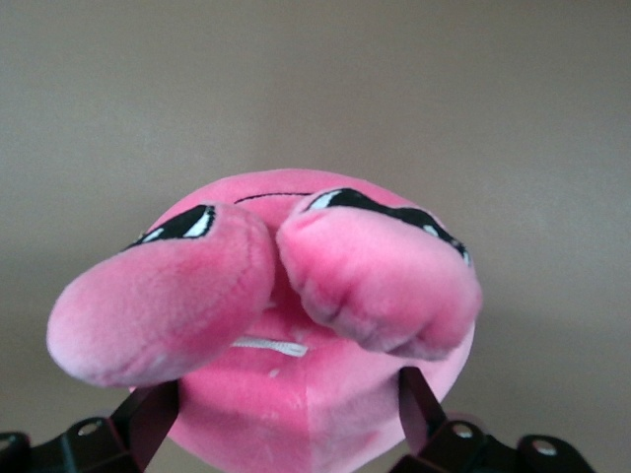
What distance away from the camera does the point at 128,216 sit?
273mm

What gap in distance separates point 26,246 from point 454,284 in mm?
304

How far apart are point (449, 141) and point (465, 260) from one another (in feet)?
0.637

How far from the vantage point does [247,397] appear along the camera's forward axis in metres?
0.138

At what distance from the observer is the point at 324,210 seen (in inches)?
4.11

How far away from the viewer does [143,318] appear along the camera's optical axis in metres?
0.081

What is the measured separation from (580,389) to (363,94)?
10.40 inches

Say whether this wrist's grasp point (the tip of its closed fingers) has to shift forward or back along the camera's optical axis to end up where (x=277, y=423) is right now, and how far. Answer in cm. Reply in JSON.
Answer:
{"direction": "back", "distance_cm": 2.7}

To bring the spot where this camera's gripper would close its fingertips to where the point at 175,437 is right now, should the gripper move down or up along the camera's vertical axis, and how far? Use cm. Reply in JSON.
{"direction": "down", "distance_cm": 2.1}

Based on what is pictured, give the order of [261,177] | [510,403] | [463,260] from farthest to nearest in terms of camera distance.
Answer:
[510,403] → [261,177] → [463,260]

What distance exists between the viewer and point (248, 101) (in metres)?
0.274

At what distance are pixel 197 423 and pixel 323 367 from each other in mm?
55

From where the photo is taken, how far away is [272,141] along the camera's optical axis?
27.3cm

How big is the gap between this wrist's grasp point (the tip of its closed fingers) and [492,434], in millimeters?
192

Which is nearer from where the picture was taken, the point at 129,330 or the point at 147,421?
the point at 129,330

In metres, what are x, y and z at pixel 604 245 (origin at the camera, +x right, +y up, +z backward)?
(0.207, -0.006, -0.273)

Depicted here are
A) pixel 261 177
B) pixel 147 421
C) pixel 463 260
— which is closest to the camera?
pixel 463 260

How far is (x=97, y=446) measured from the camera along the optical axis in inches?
3.90

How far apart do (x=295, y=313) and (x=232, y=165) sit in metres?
0.173

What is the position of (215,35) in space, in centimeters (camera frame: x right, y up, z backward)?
(-7.4, 14.6, -27.4)

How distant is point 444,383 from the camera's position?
0.564ft

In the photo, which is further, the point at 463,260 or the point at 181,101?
the point at 181,101

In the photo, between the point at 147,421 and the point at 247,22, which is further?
the point at 247,22

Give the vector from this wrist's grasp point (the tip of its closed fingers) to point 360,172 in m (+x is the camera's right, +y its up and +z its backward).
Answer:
(0.041, 0.106, -0.109)

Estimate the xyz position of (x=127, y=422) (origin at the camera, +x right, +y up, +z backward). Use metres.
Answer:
(-0.057, -0.055, -0.113)

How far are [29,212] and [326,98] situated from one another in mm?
230

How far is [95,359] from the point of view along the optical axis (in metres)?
0.078
